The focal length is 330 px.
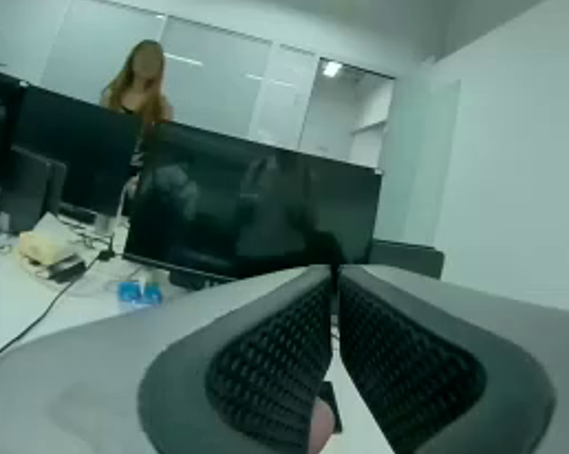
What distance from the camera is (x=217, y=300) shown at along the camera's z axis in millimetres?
97

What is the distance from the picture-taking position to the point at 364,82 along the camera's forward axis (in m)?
3.358

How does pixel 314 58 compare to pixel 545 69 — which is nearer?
pixel 545 69

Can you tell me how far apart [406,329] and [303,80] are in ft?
11.021

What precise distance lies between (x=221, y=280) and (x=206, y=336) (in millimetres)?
788

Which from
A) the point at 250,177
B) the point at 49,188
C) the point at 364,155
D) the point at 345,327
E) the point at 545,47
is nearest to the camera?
the point at 345,327

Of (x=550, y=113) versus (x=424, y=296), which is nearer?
(x=424, y=296)

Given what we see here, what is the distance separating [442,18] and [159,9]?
3173 millimetres

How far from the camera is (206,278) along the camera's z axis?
846 mm

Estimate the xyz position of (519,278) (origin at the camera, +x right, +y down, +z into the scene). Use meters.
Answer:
(1.228, 0.359, 1.613)

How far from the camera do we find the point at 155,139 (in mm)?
797

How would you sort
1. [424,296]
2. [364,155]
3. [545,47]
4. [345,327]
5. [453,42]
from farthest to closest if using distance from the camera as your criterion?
[364,155], [453,42], [545,47], [345,327], [424,296]

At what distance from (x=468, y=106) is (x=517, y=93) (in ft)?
1.784

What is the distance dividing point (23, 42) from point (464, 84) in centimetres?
448.2

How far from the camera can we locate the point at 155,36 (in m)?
2.905

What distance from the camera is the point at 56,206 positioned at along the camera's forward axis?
37.86 inches

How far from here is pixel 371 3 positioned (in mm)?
2912

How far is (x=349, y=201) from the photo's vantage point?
34.22 inches

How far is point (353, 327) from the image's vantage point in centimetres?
11.5

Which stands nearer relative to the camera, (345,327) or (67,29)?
(345,327)

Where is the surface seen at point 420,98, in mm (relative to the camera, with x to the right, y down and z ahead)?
(1238, -1121, 2702)

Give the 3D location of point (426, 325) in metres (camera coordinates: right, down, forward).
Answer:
(0.032, 0.025, 0.078)

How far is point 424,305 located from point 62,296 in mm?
874
